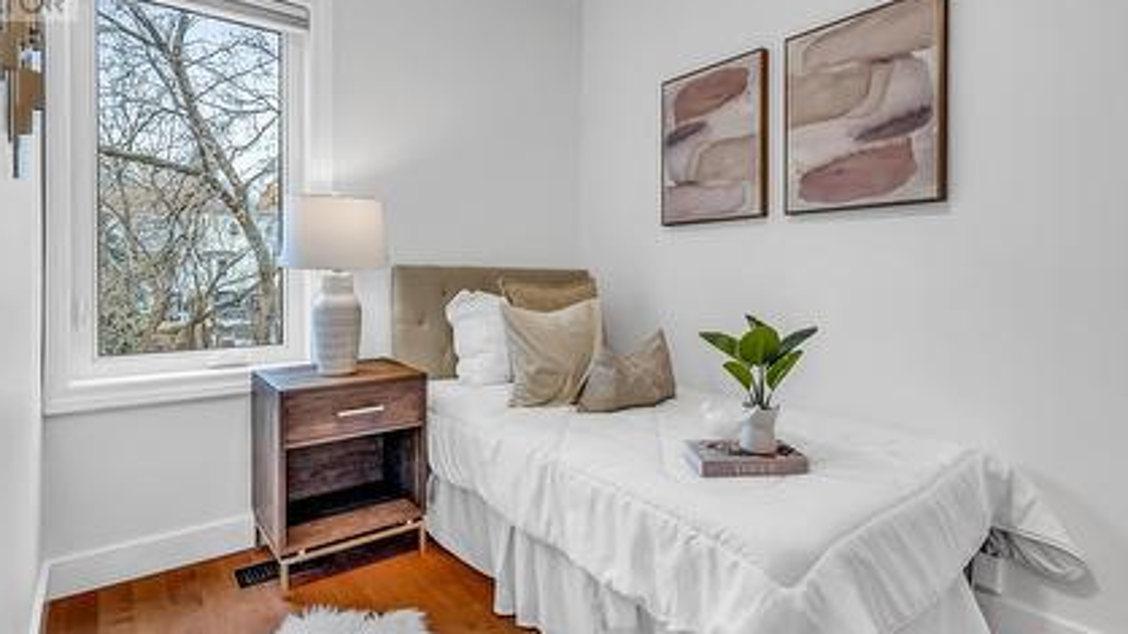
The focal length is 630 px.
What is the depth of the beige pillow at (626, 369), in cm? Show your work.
Endpoints: (579, 393), (675, 393)
True span ≈ 35.0 cm
Apparent span = 675 - 579 = 96 px
Depth = focal length * true span / apparent span = 630 * 35.0 / 96 = 229.7 cm
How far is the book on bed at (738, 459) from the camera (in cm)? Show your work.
Endpoints: (685, 458), (808, 458)
True span ≈ 30.6 cm
Apparent span = 808 - 685 = 123 px
Depth = focal length * true span / apparent span = 630 * 30.6 / 123 = 156.7 cm
